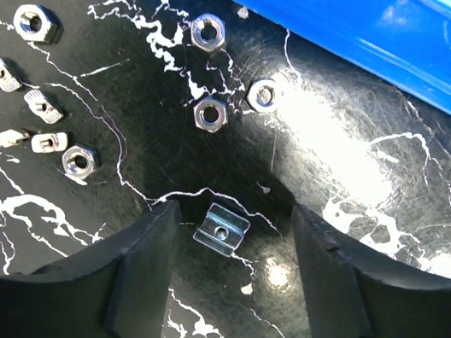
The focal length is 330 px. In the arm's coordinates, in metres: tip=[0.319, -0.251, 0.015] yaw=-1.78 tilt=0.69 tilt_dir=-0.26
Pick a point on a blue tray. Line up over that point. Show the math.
Blue tray: pixel (425, 25)
Going straight down, the gripper lands at: (235, 209)
Offset right in the image ≈ 0.074 m
Offset up in the image ≈ 0.079 m
Image right, in the arm's axes = (cos(yaw), sin(yaw)) = (cos(-1.78), sin(-1.78)) = (-0.208, -0.978)
Image up, in the arm's axes = (-sin(yaw), cos(yaw)) = (0.978, -0.208)
Move = offset right · image right + offset up · image up = 0.074 · (-0.208, -0.978) + 0.079 · (0.978, -0.208) = (0.062, -0.089) m
New position = tip + move = (0.319, -0.251) + (0.062, -0.089) = (0.381, -0.340) m
Length of the move = √(0.062² + (-0.089)²) = 0.108 m
Lined up before the move (within 0.02 m)? 0.108 ≥ 0.02, so no
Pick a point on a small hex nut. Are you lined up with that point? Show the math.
Small hex nut: pixel (209, 112)
Going straight down, the gripper lands at: (235, 209)
Offset right in the image ≈ -0.011 m
Offset up in the image ≈ 0.044 m
Image right, in the arm's axes = (cos(yaw), sin(yaw)) = (cos(-1.78), sin(-1.78)) = (-0.208, -0.978)
Image up, in the arm's axes = (-sin(yaw), cos(yaw)) = (0.978, -0.208)
Move = offset right · image right + offset up · image up = -0.011 · (-0.208, -0.978) + 0.044 · (0.978, -0.208) = (0.045, 0.002) m
New position = tip + move = (0.319, -0.251) + (0.045, 0.002) = (0.364, -0.249) m
Length of the move = √(0.045² + 0.002²) = 0.045 m
Lined up (within 0.02 m)? 0.045 ≥ 0.02, so no
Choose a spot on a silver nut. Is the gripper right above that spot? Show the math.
Silver nut: pixel (209, 43)
Going straight down, the gripper lands at: (235, 209)
Offset right in the image ≈ -0.011 m
Offset up in the image ≈ 0.071 m
Image right, in the arm's axes = (cos(yaw), sin(yaw)) = (cos(-1.78), sin(-1.78)) = (-0.208, -0.978)
Image up, in the arm's axes = (-sin(yaw), cos(yaw)) = (0.978, -0.208)
Move = offset right · image right + offset up · image up = -0.011 · (-0.208, -0.978) + 0.071 · (0.978, -0.208) = (0.072, -0.004) m
New position = tip + move = (0.319, -0.251) + (0.072, -0.004) = (0.391, -0.255) m
Length of the move = √(0.072² + (-0.004)²) = 0.072 m
Lined up (within 0.02 m)? 0.072 ≥ 0.02, so no
